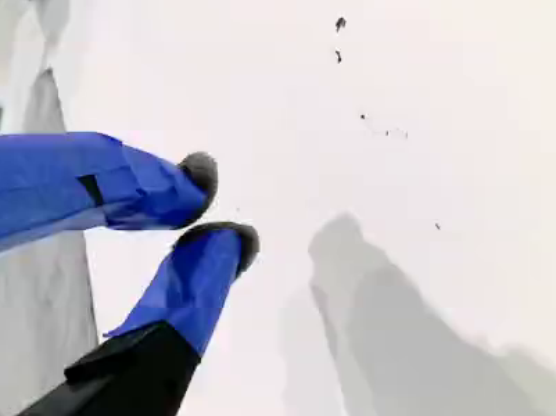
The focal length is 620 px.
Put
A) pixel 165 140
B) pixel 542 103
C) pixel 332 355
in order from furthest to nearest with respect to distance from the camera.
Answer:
1. pixel 165 140
2. pixel 332 355
3. pixel 542 103

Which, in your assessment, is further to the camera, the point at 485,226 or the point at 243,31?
the point at 243,31

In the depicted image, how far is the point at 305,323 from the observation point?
6.38 inches

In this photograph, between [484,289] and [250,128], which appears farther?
[250,128]

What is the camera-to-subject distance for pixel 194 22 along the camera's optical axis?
0.239 metres

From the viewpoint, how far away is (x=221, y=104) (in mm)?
211

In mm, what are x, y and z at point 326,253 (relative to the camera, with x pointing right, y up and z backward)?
(12, -11, -157)

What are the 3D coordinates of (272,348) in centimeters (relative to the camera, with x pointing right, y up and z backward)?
(-0.2, -3.8, -17.3)

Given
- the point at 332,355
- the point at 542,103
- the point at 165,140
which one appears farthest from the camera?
the point at 165,140

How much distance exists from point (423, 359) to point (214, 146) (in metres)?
0.111

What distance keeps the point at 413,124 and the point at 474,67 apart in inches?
0.73

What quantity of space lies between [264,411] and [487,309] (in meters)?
0.080

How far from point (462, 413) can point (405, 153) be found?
0.054m

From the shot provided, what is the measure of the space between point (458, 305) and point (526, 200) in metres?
0.025

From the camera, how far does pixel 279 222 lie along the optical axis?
0.176 m

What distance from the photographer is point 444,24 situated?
131mm

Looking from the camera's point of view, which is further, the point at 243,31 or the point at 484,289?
the point at 243,31

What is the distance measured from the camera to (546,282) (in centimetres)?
10.8

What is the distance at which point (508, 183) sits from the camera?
4.54 inches

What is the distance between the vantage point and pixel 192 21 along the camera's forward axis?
24.1 cm

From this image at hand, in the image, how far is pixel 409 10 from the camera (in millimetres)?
141

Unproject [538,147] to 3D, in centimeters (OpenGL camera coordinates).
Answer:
(4.6, 1.1, -11.1)

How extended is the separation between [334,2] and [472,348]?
0.314 feet
